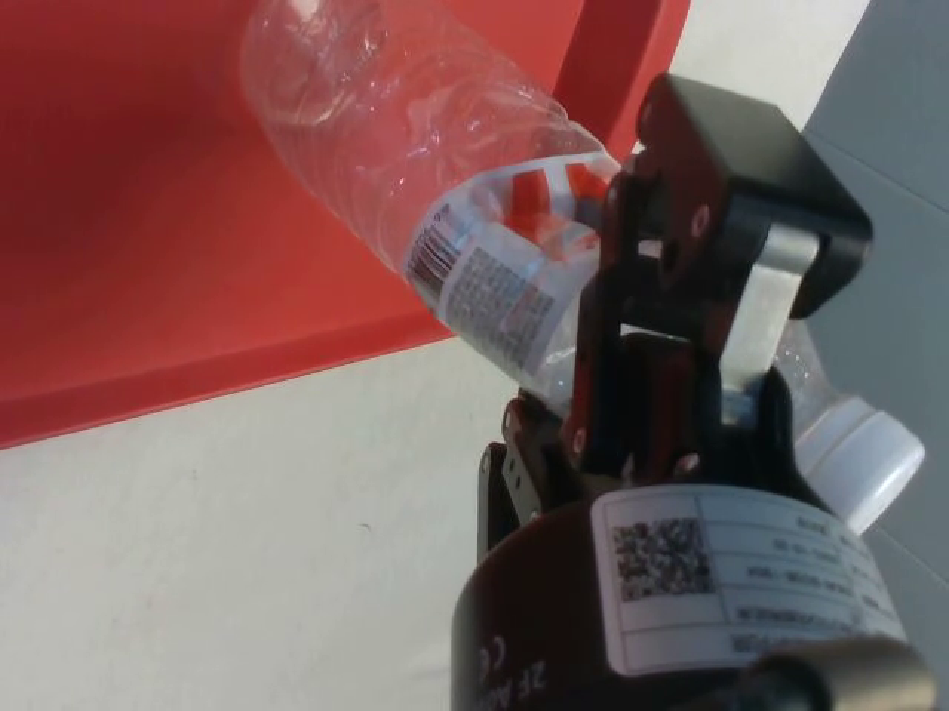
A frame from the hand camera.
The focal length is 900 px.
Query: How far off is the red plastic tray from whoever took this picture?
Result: approx. 31.2 cm
